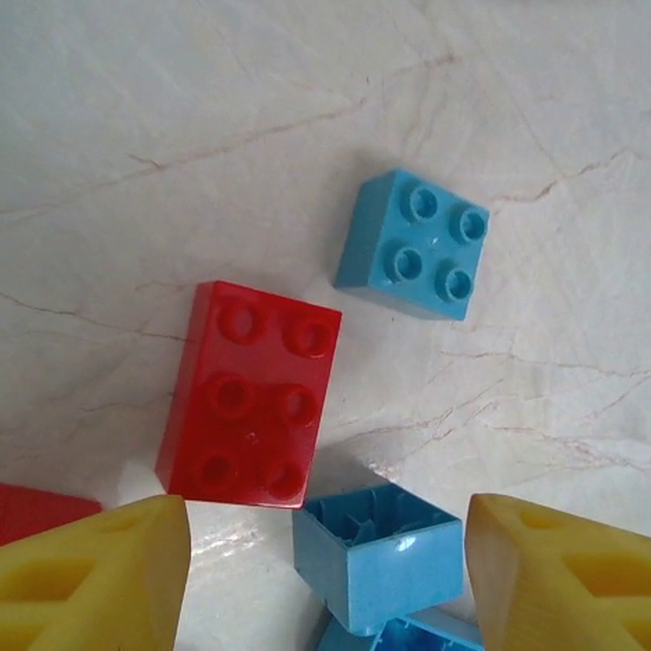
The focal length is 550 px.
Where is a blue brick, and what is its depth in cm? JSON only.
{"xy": [375, 551], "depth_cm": 12.2}
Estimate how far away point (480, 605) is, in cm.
8.7
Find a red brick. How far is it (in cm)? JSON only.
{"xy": [250, 392], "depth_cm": 11.8}
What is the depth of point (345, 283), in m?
0.15
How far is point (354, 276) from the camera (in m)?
0.14
